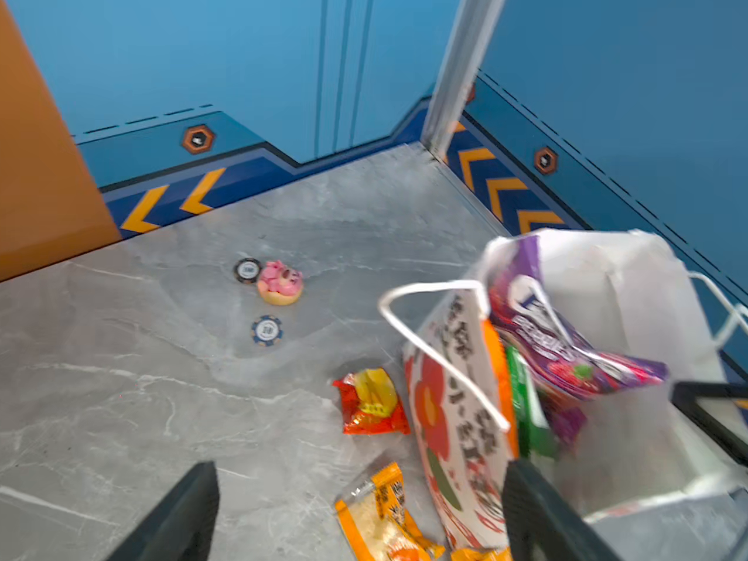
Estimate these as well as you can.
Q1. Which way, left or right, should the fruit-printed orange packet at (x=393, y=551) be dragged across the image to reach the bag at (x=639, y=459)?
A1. Right.

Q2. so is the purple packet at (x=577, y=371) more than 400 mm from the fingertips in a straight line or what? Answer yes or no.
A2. No.

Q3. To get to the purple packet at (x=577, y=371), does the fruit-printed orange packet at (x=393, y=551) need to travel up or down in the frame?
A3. Up.

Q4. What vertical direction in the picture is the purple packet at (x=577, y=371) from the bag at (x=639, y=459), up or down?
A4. Up.

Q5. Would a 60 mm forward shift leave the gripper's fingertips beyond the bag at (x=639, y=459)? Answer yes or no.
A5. No.

